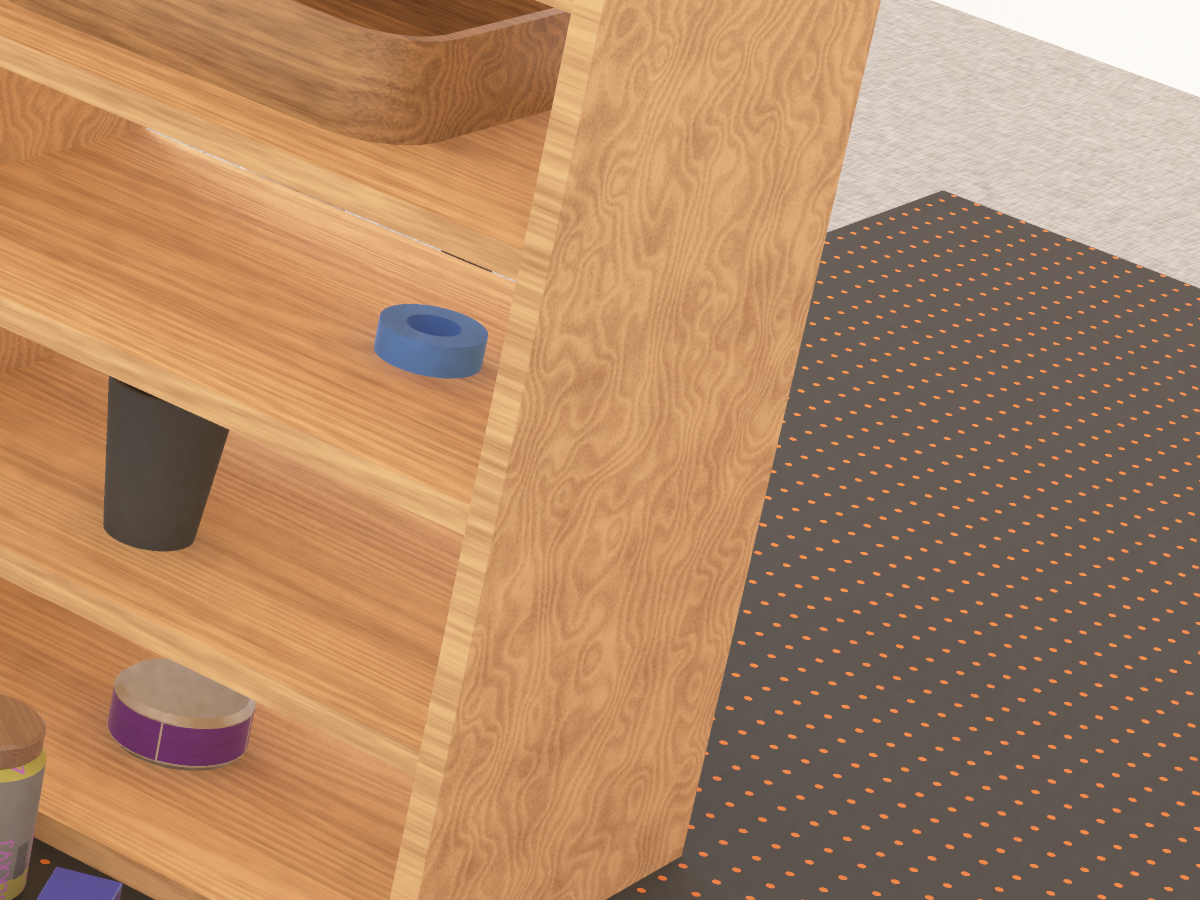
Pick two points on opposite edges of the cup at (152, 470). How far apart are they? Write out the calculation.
Real span: about 6.2 cm
Opposite edges: (106, 456), (210, 489)
Apparent span = sqrt((210 - 106)^2 + (489 - 456)^2) = 109 px
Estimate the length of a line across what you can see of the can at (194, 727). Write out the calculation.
Real span: about 8.6 cm
Opposite edges: (113, 690), (245, 751)
Apparent span = sqrt((245 - 113)^2 + (751 - 690)^2) = 145 px
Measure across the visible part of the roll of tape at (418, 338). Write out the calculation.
Real span: about 6.1 cm
Opposite edges: (377, 330), (484, 351)
Apparent span = sqrt((484 - 377)^2 + (351 - 330)^2) = 109 px
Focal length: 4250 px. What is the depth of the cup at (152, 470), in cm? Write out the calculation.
Depth = focal length * real span / apparent span = 4250 * 6.2 / 109 = 241.7 cm
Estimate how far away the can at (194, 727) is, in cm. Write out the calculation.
Depth = focal length * real span / apparent span = 4250 * 8.6 / 145 = 252.1 cm
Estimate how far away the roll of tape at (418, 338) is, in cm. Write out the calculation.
Depth = focal length * real span / apparent span = 4250 * 6.1 / 109 = 237.8 cm
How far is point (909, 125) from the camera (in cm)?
649.3
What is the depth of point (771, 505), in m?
3.121
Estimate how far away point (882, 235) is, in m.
3.754
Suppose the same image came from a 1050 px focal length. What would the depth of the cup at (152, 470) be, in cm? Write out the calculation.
Depth = focal length * real span / apparent span = 1050 * 6.2 / 109 = 59.7 cm
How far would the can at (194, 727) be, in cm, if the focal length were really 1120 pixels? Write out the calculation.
Depth = focal length * real span / apparent span = 1120 * 8.6 / 145 = 66.4 cm
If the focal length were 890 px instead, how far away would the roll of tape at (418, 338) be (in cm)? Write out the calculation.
Depth = focal length * real span / apparent span = 890 * 6.1 / 109 = 49.8 cm
